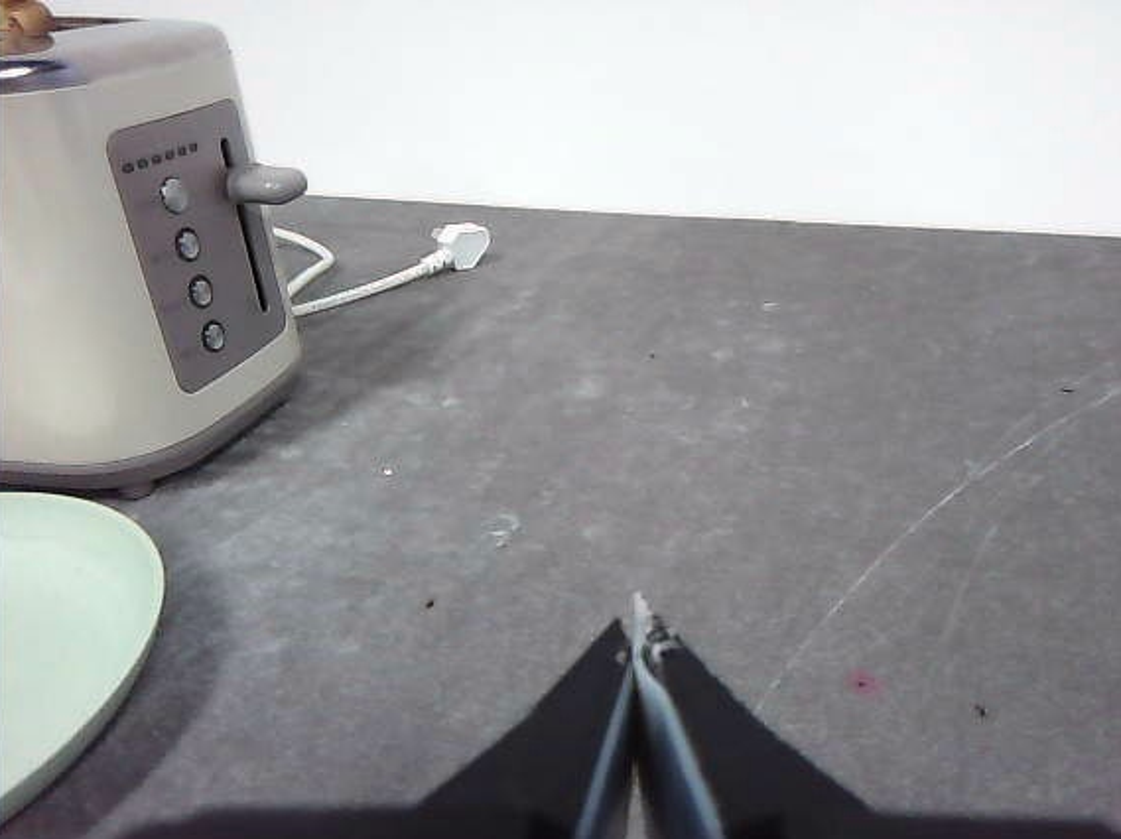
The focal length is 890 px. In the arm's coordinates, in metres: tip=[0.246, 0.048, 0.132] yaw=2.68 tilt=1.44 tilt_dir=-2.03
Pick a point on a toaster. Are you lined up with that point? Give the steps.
Toaster: pixel (131, 258)
Going straight down, the gripper lands: below the image
Gap right in the image ≈ -0.199 m
Gap up in the image ≈ 0.245 m
Image right, in the arm's axes = (cos(yaw), sin(yaw)) = (cos(2.68), sin(2.68)) = (-0.895, 0.445)
Image up, in the arm's axes = (-sin(yaw), cos(yaw)) = (-0.445, -0.895)
Move = gap right × image right + gap up × image up = -0.199 × (-0.895, 0.445) + 0.245 × (-0.445, -0.895) = (0.069, -0.308) m
Target = tip + move = (0.246, 0.048) + (0.069, -0.308) = (0.315, -0.260) m
Length of the move = √(0.069² + (-0.308)²) = 0.316 m
Lined up (within 0.02 m)? 0.316 ≥ 0.02, so no
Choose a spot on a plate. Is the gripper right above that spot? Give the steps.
Plate: pixel (52, 631)
Going straight down, the gripper lands: below the image
Gap right in the image ≈ -0.199 m
Gap up in the image ≈ 0.139 m
Image right, in the arm's axes = (cos(yaw), sin(yaw)) = (cos(2.68), sin(2.68)) = (-0.895, 0.445)
Image up, in the arm's axes = (-sin(yaw), cos(yaw)) = (-0.445, -0.895)
Move = gap right × image right + gap up × image up = -0.199 × (-0.895, 0.445) + 0.139 × (-0.445, -0.895) = (0.116, -0.213) m
Target = tip + move = (0.246, 0.048) + (0.116, -0.213) = (0.362, -0.165) m
Length of the move = √(0.116² + (-0.213)²) = 0.243 m
Lined up (within 0.02 m)? 0.243 ≥ 0.02, so no
